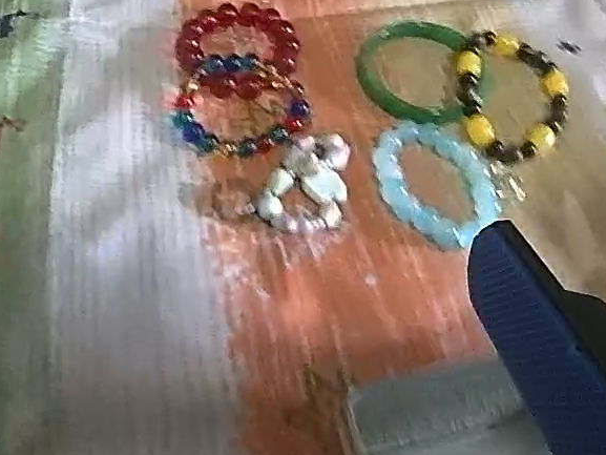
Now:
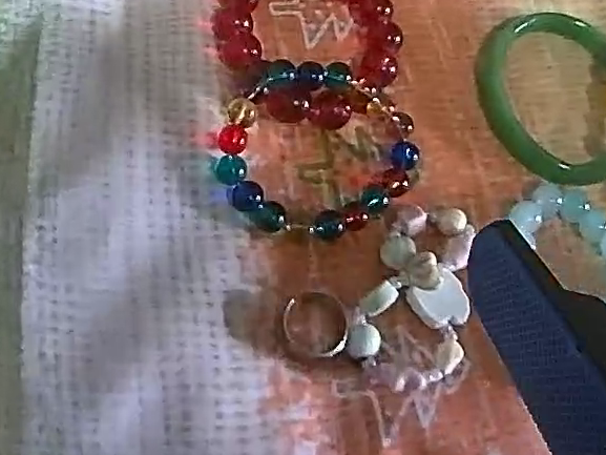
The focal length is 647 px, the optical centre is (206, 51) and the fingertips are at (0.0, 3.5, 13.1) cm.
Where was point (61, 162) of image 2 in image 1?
[77, 118]
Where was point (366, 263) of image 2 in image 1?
[273, 168]
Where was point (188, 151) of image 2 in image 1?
[157, 111]
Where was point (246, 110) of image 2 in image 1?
[194, 88]
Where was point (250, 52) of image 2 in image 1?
[197, 58]
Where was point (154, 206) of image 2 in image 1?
[135, 139]
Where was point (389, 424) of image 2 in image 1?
[290, 255]
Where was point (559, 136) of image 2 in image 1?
[419, 94]
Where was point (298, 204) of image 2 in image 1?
[228, 137]
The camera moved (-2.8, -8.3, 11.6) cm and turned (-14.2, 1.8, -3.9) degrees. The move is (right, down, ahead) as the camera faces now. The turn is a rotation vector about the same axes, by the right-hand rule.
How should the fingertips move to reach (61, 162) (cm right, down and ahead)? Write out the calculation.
In image 1: (77, 118)
Lens distortion: small
Corrected for the turn = (77, 118) rotated by (14.2, -1.8, 3.9) degrees = (56, -53)
Parallax in y = -53 − 162 = -215 px
Pixels from centre = -53 − 51 = -104 px
Depth = (focal length × move down − pixels from centre × move ahead) ÷ parallax = (647 × (-8.3) − (-104) × 11.6) ÷ (-215) = (-5370.1 − (-1206.4)) ÷ (-215) = -4163.7 ÷ (-215) = 19.4 cm
Right of the camera ≈ -4.5 cm
Down from the camera ≈ 3.4 cm
Offset = (right, down, depth) − fingertips = (-4.5, 3.4, 19.4) − (0.0, 3.5, 13.1) = (-4.5, -0.1, 6.3) cm
Would the fingertips close on that exact spot? no
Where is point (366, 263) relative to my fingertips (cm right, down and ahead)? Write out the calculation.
In image 1: (273, 168)
Lens distortion: significant, but it mostly cancels in the depth
Corrected for the turn = (273, 168) rotated by (14.2, -1.8, 3.9) degrees = (249, 10)
Parallax in y = 10 − 263 = -253 px
Pixels from centre = 10 − 51 = -41 px
Depth = (focal length × move down − pixels from centre × move ahead) ÷ parallax = (647 × (-8.3) − (-41) × 11.6) ÷ (-253) = (-5370.1 − (-475.6)) ÷ (-253) = -4894.5 ÷ (-253) = 19.3 cm
Right of the camera ≈ 5.0 cm
Down from the camera ≈ 6.7 cm
Offset = (right, down, depth) − fingertips = (5.0, 6.7, 19.3) − (0.0, 3.5, 13.1) = (5.0, 3.2, 6.2) cm
Would the fingertips close on that exact spot? no
